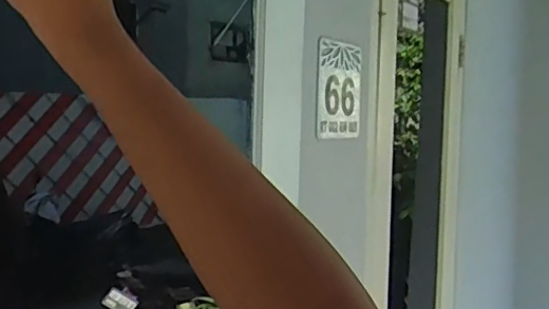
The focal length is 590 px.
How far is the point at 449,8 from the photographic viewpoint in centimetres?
139.5

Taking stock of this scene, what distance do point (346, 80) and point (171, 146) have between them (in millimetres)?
623

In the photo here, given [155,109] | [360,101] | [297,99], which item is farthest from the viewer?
[360,101]

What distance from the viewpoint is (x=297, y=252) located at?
361 mm

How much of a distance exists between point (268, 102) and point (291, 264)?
18.46 inches

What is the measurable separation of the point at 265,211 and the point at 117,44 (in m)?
0.13

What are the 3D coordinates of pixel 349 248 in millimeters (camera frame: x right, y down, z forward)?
(132, 164, 1026)

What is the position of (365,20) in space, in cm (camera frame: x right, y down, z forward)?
(15.8, -23.2, 101.6)

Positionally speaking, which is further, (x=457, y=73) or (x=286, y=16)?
(x=457, y=73)

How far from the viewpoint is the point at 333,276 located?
1.209 feet

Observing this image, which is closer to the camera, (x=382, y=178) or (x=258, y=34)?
(x=258, y=34)

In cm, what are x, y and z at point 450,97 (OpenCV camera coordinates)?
(42.7, -13.8, 142.3)

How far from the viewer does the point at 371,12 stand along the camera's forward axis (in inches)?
40.39

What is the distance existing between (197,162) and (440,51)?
4.001ft

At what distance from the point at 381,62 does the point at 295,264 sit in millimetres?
761

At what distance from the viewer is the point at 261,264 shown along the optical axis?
354 mm

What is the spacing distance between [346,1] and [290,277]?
0.75 metres

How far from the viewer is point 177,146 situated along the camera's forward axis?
353 mm

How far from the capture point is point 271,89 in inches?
31.39

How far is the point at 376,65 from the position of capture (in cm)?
104.2

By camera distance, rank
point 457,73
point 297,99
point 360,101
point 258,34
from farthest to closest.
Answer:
point 457,73 > point 360,101 > point 297,99 > point 258,34

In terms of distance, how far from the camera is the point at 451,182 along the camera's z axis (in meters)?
1.55
